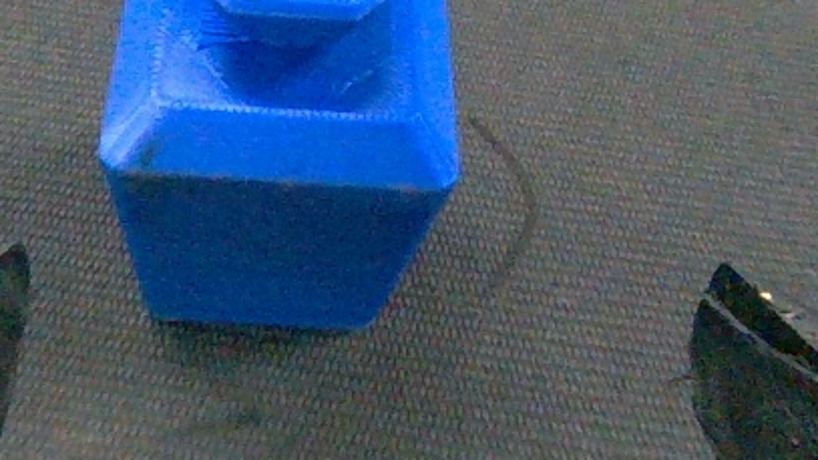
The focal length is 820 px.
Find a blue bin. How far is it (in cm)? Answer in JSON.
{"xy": [280, 151], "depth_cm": 10.2}
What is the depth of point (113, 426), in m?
0.146
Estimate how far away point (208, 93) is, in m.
0.103
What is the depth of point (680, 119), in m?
0.195
